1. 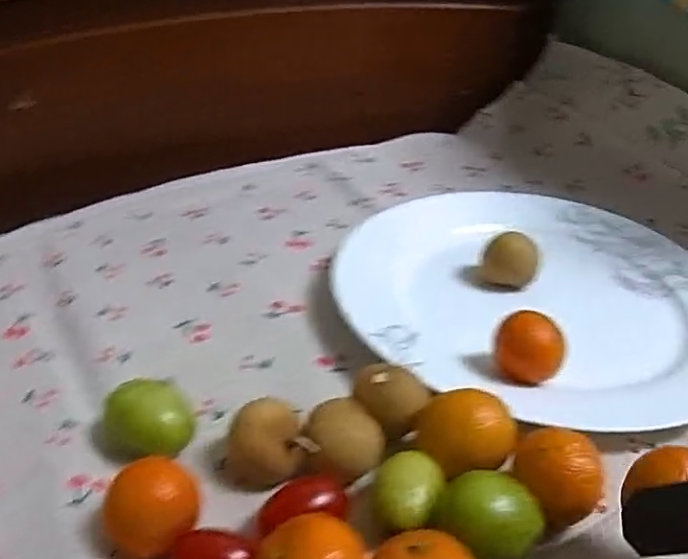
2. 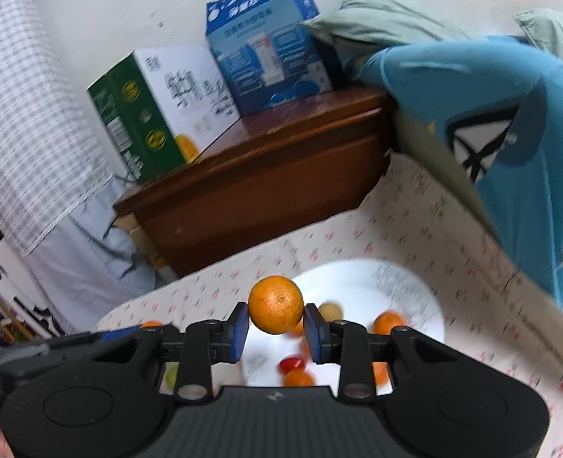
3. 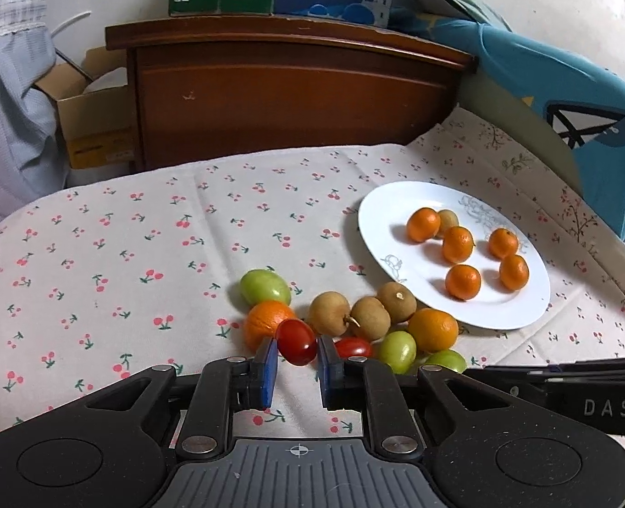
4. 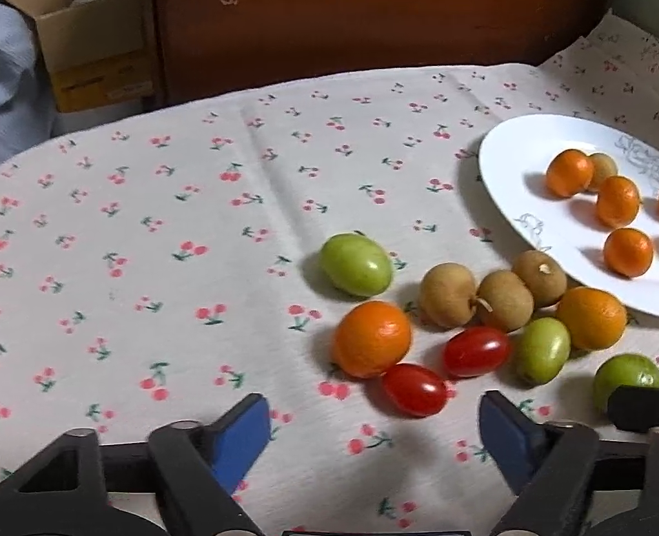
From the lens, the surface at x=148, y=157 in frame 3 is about 39.1 centimetres away.
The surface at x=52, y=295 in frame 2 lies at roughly 56.9 centimetres from the camera.
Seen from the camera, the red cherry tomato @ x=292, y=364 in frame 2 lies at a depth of 24.2 centimetres.
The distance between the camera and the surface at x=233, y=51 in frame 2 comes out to 53.4 centimetres.
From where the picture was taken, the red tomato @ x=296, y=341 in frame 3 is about 14.8 centimetres away.
